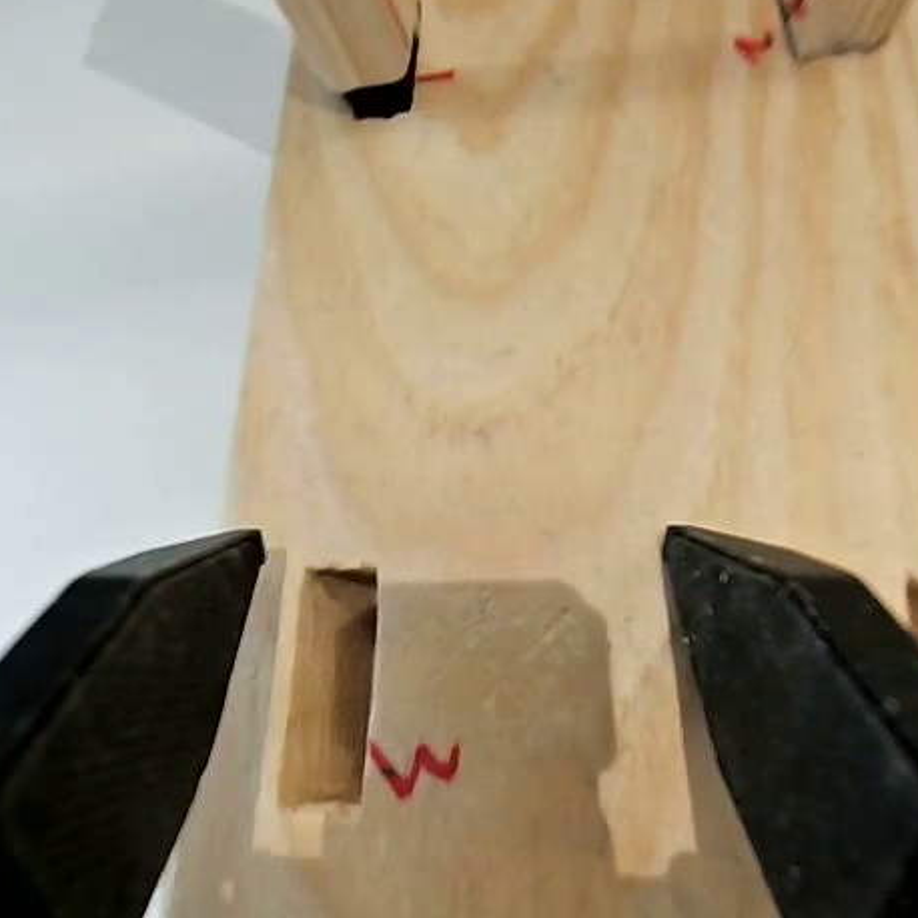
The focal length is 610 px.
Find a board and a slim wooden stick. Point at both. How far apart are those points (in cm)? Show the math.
Board: pixel (648, 279), depth ≈ 11.5 cm
Slim wooden stick: pixel (353, 35), depth ≈ 12.3 cm
Difference in the image plane ≈ 7.8 cm
Depth difference = 12.3 − 11.5 = 0.8 cm
Distance = √(difference in the image plane² + depth difference²) = √(7.8² + 0.8²) = 7.8 cm
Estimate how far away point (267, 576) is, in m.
0.108
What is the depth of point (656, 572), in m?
0.100
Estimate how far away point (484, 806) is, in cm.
9.2
